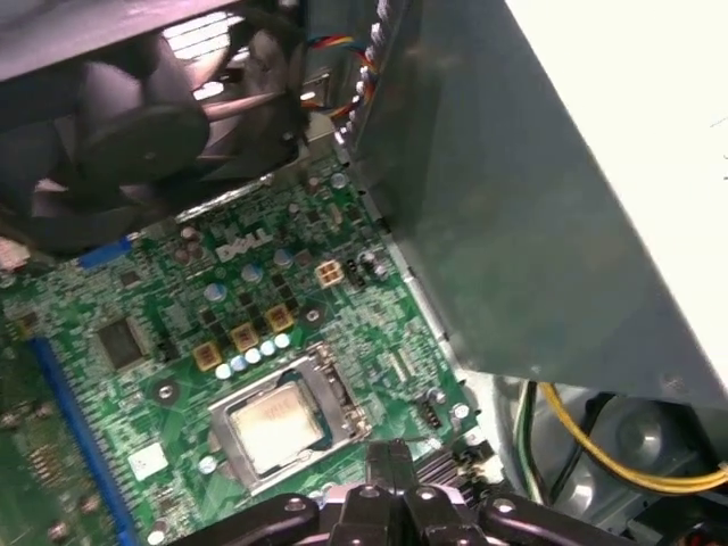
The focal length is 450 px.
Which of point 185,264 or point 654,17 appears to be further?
point 185,264

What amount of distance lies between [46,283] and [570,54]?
0.736ft

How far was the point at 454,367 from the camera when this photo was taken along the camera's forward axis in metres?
0.24

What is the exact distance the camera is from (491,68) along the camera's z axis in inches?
4.43

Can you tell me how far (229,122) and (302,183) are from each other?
0.228 ft

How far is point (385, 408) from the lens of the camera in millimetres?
221

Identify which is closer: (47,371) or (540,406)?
(47,371)

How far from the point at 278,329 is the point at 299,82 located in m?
0.12

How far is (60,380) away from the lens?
193mm

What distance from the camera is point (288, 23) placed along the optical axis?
10.0 cm

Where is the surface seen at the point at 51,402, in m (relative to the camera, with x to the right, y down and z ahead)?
(-0.128, 0.051, 0.183)

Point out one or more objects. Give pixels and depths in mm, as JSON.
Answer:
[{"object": "black fan", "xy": [147, 125], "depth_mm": 113}, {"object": "cpu", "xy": [273, 423], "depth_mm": 206}, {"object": "green motherboard", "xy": [170, 317], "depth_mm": 210}, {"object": "grey power-supply box", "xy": [534, 193], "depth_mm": 120}]

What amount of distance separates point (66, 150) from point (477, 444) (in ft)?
0.68

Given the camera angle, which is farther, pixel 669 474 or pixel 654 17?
pixel 669 474

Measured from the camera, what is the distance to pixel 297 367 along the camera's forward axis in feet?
0.70

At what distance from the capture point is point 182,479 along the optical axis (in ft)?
0.66

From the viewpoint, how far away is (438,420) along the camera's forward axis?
0.22 meters

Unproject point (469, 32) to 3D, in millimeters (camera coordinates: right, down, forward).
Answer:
(27, -63, 114)
